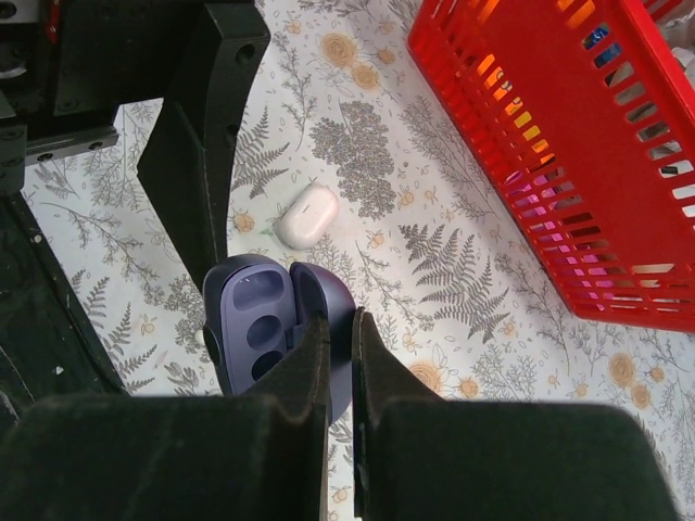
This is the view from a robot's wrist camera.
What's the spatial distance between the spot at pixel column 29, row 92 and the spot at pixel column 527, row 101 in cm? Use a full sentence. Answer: The spot at pixel column 29, row 92 and the spot at pixel column 527, row 101 sit about 36.7 centimetres from each other.
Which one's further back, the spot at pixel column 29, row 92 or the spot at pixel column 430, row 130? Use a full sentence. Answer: Ranking the spot at pixel column 29, row 92 and the spot at pixel column 430, row 130 by depth, the farther comes out as the spot at pixel column 430, row 130.
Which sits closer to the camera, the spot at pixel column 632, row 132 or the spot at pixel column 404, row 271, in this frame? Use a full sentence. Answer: Between the spot at pixel column 632, row 132 and the spot at pixel column 404, row 271, the one closer to the camera is the spot at pixel column 632, row 132.
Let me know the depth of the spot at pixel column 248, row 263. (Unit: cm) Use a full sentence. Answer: The spot at pixel column 248, row 263 has a depth from the camera of 14.1 centimetres.
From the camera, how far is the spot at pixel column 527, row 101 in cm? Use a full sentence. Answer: From where the picture was taken, the spot at pixel column 527, row 101 is about 37.7 centimetres away.
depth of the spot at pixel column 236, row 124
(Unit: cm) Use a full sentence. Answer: Measured from the camera, the spot at pixel column 236, row 124 is 16.1 centimetres away.
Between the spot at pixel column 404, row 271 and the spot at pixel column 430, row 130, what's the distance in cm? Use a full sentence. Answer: A straight line from the spot at pixel column 404, row 271 to the spot at pixel column 430, row 130 would be 16.6 centimetres long.
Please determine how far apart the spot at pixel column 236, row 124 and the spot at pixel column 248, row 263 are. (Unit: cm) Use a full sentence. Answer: The 3D distance between the spot at pixel column 236, row 124 and the spot at pixel column 248, row 263 comes to 5.7 centimetres.
